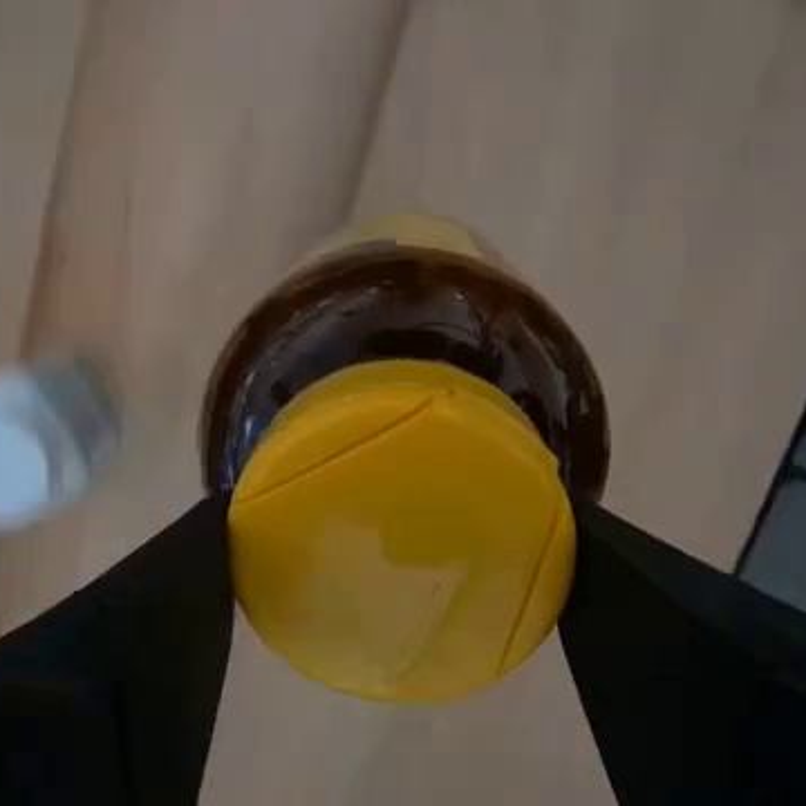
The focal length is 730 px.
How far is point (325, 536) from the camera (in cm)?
9.0
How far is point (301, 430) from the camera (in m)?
0.086
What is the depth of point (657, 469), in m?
0.295
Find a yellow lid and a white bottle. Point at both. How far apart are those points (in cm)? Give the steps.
Yellow lid: pixel (401, 516), depth ~ 8.8 cm
White bottle: pixel (23, 433), depth ~ 23.4 cm
Difference in the image plane ~ 10.8 cm
Depth difference = 23.4 - 8.8 = 14.6 cm
Straight-line distance = sqrt(difference in the image plane**2 + depth difference**2) = sqrt(10.8**2 + 14.6**2) = 18.2 cm
